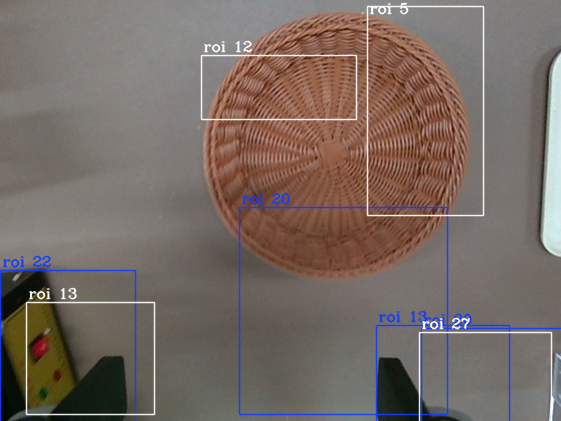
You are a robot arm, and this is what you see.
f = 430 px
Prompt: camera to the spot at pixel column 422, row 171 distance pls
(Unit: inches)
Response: 20 in

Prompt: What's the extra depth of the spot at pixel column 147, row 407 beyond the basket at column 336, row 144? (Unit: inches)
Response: 5 in

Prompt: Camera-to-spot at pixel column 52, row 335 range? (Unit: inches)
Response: 22 in

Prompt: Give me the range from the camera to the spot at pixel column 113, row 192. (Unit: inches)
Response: 21 in

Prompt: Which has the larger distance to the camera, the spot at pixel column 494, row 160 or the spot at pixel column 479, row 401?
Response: The spot at pixel column 479, row 401

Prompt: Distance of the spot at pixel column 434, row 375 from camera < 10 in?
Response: No

